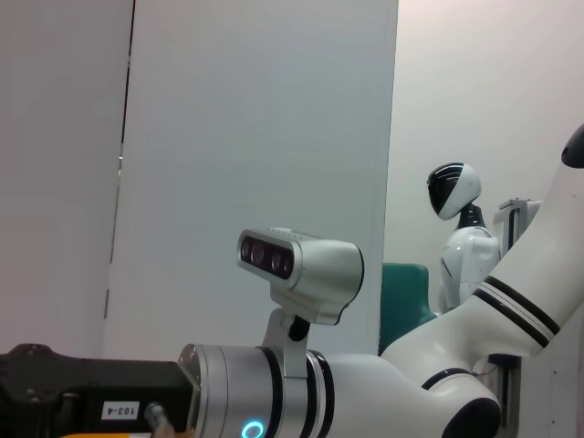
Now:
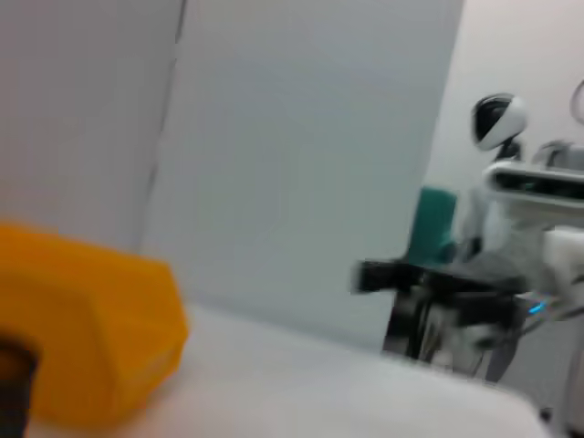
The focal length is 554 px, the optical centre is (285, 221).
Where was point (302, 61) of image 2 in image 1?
[244, 164]
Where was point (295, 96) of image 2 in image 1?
[242, 198]
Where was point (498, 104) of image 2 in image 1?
[451, 173]
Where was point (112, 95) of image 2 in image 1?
[51, 225]
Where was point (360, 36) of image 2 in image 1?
[297, 132]
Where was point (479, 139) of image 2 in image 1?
[438, 209]
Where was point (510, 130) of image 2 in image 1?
[466, 196]
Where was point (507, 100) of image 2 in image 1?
[459, 169]
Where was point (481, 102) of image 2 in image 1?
[434, 174]
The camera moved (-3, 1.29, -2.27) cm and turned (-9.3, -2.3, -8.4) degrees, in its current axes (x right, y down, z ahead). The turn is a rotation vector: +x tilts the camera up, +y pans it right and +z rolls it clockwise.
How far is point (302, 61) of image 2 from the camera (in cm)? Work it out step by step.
In image 1: (244, 164)
Lens distortion: small
Without the rotation = (244, 164) rotated by (9.3, 2.3, 8.4) degrees = (281, 67)
Disparity in x = 281 - 302 = -21 px
Pixels from centre = 281 - 285 = -4 px
Depth = (focal length · move right - pixels from centre · move ahead) / disparity = (554 · (-3) - (-4) · (-2.27)) / (-21) = (-1662 - 9.08) / (-21) = -1671.08 / (-21) = 79.6 cm
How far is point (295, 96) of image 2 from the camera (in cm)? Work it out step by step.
In image 1: (242, 198)
Lens distortion: small
Without the rotation = (242, 198) rotated by (9.3, 2.3, 8.4) degrees = (274, 102)
Disparity in x = 274 - 295 = -21 px
Pixels from centre = 274 - 285 = -11 px
Depth = (focal length · move right - pixels from centre · move ahead) / disparity = (554 · (-3) - (-11) · (-2.27)) / (-21) = (-1662 - 24.97) / (-21) = -1686.97 / (-21) = 80.3 cm
